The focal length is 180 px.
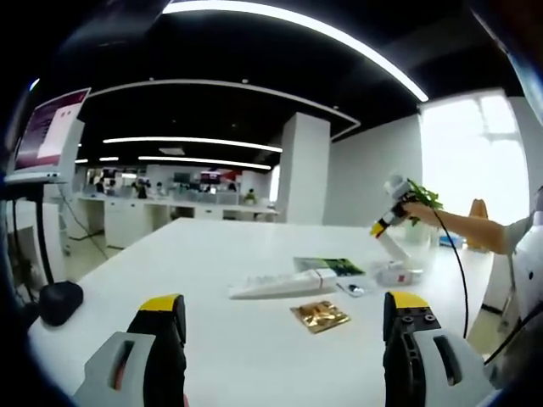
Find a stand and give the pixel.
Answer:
[46, 242]

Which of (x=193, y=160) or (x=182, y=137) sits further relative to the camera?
(x=193, y=160)

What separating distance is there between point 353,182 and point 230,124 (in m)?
3.06

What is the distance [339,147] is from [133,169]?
6.03 m

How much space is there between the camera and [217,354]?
131 millimetres

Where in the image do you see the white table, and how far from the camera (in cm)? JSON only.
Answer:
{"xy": [212, 246], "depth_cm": 51.6}

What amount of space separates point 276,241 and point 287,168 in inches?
107.15

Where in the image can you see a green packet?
[329,266]

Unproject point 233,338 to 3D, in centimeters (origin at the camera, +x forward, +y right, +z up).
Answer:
(16.0, -5.1, -13.7)

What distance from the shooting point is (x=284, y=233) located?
34.11 inches

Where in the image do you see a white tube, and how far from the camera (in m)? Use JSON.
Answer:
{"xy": [280, 283], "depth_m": 0.282}

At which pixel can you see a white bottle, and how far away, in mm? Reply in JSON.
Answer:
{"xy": [393, 249], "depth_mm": 413}

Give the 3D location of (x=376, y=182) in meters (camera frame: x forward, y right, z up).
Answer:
(2.875, 1.733, 0.585)

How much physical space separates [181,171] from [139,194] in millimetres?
2138

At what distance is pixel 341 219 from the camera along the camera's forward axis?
3.81 metres

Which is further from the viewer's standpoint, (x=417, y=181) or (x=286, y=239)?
(x=417, y=181)

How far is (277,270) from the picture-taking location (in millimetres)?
382

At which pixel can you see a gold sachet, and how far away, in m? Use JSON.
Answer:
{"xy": [320, 315], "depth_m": 0.218}

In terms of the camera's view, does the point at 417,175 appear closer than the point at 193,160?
Yes

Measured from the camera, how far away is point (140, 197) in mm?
2805

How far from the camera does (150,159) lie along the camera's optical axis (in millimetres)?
4484

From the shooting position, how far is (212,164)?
509.6 cm

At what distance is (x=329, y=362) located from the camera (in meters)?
0.13
